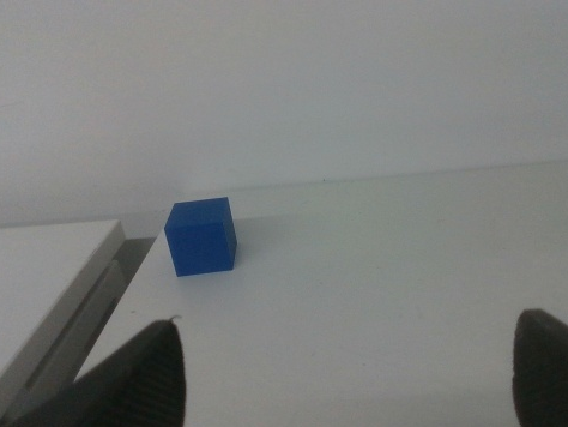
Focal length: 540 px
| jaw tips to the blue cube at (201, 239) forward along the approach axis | 33.1 centimeters |
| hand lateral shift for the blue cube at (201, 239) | 11.4 centimeters left |
